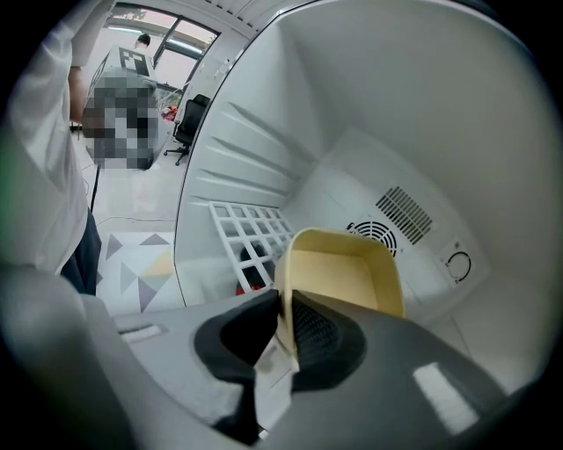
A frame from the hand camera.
The point at (201, 128) appears at a camera distance of 11.0 cm.
Of the point at (350, 177) and the point at (237, 114), the one nearer the lens is the point at (237, 114).
In camera coordinates, the point at (220, 258) has a depth of 30.2 cm.
The point at (191, 115) is at a depth of 171.6 cm.
From where the picture was taken, the point at (286, 203) is about 29.4 cm away.
